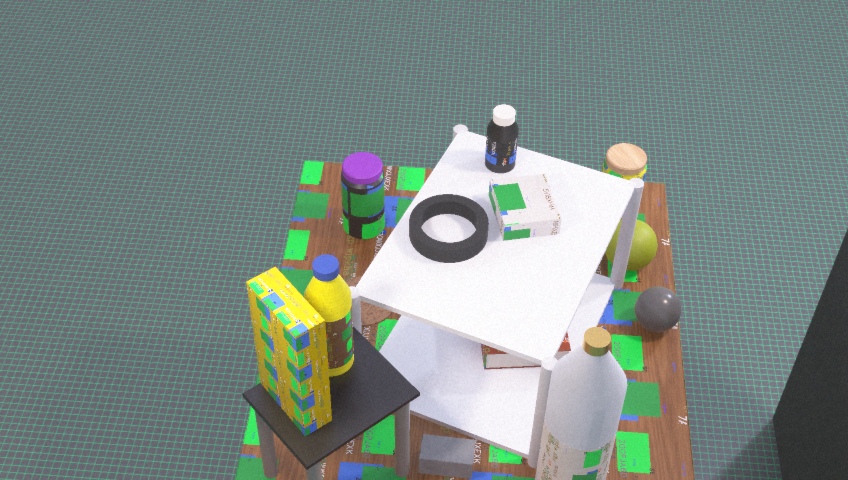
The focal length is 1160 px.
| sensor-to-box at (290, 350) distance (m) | 1.26 |
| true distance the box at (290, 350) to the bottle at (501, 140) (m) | 0.48 |
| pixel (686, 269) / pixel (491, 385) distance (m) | 1.17 |
